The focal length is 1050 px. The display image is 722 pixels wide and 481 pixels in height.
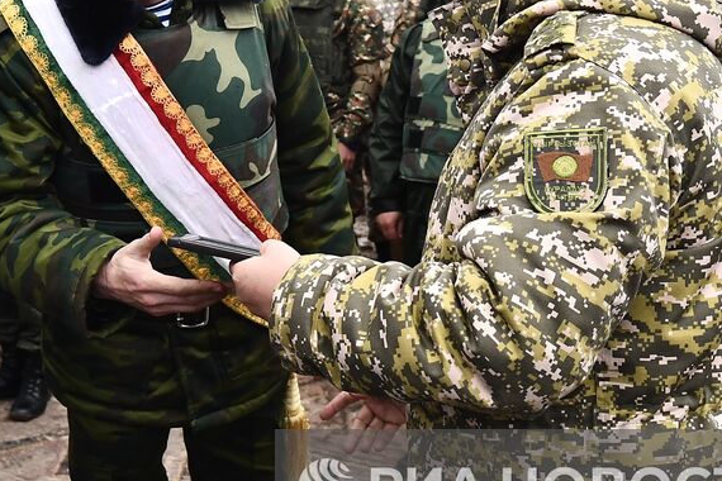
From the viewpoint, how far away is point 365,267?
1.74m

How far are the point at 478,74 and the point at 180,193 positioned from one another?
92 centimetres

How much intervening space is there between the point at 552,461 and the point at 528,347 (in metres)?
0.44

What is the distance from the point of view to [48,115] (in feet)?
8.31

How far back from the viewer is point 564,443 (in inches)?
73.5

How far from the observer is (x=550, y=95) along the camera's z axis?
157 cm

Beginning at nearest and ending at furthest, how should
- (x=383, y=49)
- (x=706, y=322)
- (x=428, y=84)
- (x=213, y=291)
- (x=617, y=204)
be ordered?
1. (x=617, y=204)
2. (x=706, y=322)
3. (x=213, y=291)
4. (x=428, y=84)
5. (x=383, y=49)

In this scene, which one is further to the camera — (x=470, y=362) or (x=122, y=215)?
(x=122, y=215)

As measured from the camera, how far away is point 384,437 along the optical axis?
4425 millimetres

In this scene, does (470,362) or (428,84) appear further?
(428,84)

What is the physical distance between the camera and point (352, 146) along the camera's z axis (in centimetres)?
670

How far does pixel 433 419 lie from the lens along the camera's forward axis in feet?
6.63

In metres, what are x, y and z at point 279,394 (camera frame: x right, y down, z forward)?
(-0.22, 0.41, 2.85)

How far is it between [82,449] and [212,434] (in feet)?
1.11

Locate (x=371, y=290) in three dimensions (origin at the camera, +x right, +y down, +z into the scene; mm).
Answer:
(15, 75, 1660)

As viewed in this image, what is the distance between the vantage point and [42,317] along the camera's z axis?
252 cm

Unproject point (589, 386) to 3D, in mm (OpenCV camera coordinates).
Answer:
(379, 240, 1832)

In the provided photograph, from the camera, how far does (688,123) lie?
1.63 metres

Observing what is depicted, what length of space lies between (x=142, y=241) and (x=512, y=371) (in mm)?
974

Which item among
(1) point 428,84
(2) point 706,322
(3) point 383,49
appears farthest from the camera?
(3) point 383,49

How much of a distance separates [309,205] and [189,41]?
2.11 feet

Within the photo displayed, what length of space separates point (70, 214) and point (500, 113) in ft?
4.45
